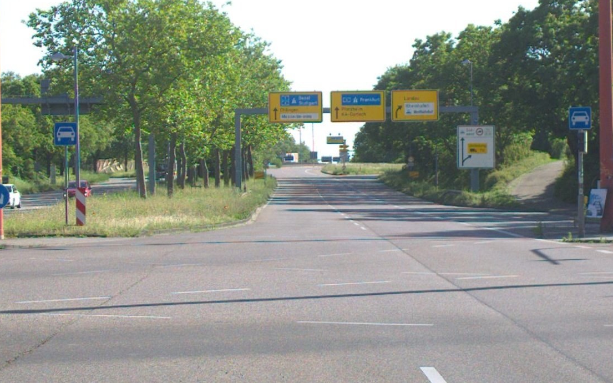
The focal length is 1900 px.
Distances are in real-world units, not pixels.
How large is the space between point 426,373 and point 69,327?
555cm

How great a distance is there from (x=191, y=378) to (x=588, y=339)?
213 inches

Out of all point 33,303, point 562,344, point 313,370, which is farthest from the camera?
point 33,303

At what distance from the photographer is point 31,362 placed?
15.9 m

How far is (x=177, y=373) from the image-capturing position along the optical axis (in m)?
15.1

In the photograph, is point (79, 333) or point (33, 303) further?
point (33, 303)

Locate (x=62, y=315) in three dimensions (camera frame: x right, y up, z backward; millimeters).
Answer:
(-2717, -1373, -21150)

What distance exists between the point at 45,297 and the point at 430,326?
638 centimetres

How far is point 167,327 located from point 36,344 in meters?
2.19

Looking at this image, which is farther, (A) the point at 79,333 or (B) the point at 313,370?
(A) the point at 79,333

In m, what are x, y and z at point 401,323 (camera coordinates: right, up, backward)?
(1.01, -1.39, -20.12)

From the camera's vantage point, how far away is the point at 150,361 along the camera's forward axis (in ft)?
52.7

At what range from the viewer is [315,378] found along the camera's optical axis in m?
14.7

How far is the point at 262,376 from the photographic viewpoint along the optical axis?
15.0m

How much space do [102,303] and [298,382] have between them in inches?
349

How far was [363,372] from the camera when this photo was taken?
15287 millimetres

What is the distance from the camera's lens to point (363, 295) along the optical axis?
993 inches

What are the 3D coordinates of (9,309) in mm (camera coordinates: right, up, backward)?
(-3456, -1361, -22053)

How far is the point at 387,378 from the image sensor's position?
14.9 m

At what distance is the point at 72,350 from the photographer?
17.1m

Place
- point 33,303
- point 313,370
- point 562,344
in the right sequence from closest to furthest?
point 313,370 < point 562,344 < point 33,303

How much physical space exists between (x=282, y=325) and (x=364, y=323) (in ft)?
2.95
